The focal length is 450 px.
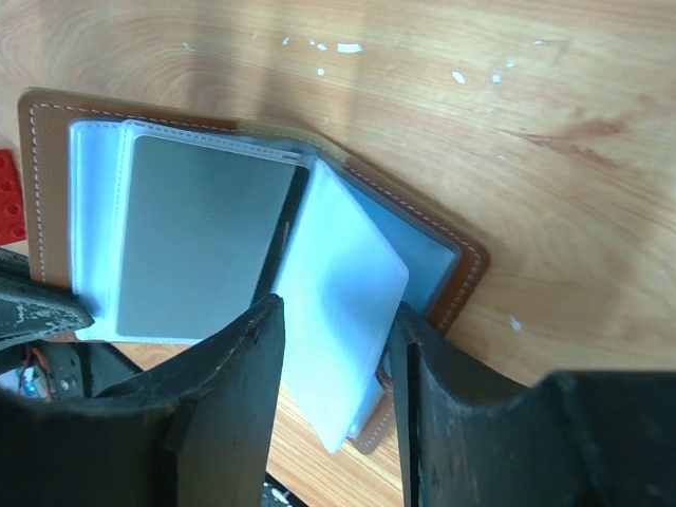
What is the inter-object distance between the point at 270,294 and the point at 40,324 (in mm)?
81

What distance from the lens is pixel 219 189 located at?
145 mm

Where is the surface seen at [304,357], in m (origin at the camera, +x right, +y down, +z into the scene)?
(-0.012, 0.039, 0.170)

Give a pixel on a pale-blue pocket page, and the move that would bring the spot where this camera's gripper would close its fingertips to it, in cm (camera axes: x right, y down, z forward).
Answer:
(349, 285), offset (0.4, -0.7, -0.5)

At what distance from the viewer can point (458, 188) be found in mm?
134

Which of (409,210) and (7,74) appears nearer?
(409,210)

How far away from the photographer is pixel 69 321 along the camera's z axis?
0.162m

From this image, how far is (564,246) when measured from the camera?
0.121m

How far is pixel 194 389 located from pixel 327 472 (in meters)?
0.158

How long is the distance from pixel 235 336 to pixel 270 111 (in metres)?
0.094

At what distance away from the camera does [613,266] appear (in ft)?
0.378

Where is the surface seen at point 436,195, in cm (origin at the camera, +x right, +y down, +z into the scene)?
(3.1, -1.8, 13.9)

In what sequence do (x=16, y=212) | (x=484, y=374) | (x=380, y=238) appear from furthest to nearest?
(x=16, y=212) → (x=380, y=238) → (x=484, y=374)

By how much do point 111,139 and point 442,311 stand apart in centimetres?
10.7

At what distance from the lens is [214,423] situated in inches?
3.05

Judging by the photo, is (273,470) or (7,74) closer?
(273,470)

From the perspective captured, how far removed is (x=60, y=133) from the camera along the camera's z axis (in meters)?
0.126

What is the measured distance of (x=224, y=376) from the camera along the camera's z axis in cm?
8.4
